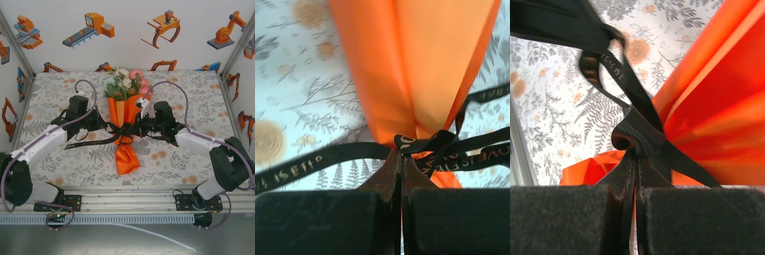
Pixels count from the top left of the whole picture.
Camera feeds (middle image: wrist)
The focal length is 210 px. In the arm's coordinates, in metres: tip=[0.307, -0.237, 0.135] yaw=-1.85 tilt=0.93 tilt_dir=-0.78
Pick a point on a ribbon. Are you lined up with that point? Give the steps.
Ribbon: at (295, 166)
Where the gripper would land if lowered vertically: (347, 135)
Gap right in the image: about -0.060 m
Gap up in the image: about -0.031 m
Image right, in the arm's axes = (cos(yaw), sin(yaw)) = (cos(-1.85), sin(-1.85)) = (-0.276, -0.961)
Image up, in the arm's axes = (-sin(yaw), cos(yaw)) = (0.961, -0.276)
Move = gap right * image right + gap up * image up = -0.060 * (-0.276, -0.961) + (-0.031) * (0.961, -0.276) = (-0.013, 0.066) m
Target = tip + move = (0.307, -0.237) + (-0.013, 0.066) = (0.294, -0.171) m
Length of the move = sqrt((-0.013)^2 + 0.066^2) = 0.067 m
Lined up (within 0.02 m)? 0.067 >= 0.02, so no
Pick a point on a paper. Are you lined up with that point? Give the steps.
Paper: at (417, 63)
Where the gripper would land if lowered vertically: (347, 135)
Gap right in the image: about 0.037 m
Gap up in the image: about 0.072 m
Image right, in the arm's axes = (cos(yaw), sin(yaw)) = (cos(-1.85), sin(-1.85)) = (-0.276, -0.961)
Image up, in the arm's axes = (-sin(yaw), cos(yaw)) = (0.961, -0.276)
Move = gap right * image right + gap up * image up = 0.037 * (-0.276, -0.961) + 0.072 * (0.961, -0.276) = (0.059, -0.055) m
Target = tip + move = (0.307, -0.237) + (0.059, -0.055) = (0.366, -0.292) m
Length of the move = sqrt(0.059^2 + (-0.055)^2) = 0.081 m
Lined up (within 0.02 m)? 0.081 >= 0.02, so no
